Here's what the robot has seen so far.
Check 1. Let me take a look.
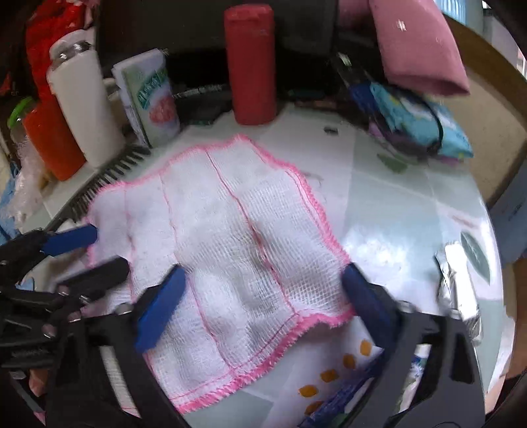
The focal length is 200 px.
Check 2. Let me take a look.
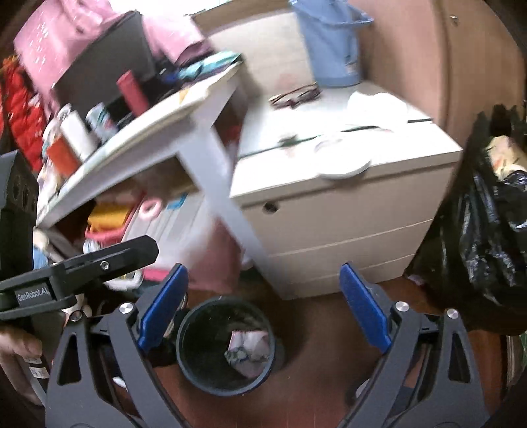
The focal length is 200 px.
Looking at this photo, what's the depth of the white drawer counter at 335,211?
33.2 centimeters.
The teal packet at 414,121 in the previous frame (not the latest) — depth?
17.2 centimeters.
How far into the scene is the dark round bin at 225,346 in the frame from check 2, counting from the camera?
59.4 centimeters.
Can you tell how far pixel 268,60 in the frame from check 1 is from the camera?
18.2 centimeters.
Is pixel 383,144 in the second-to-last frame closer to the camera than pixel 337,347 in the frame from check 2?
Yes.
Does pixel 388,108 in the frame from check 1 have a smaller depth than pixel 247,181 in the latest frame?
Yes.
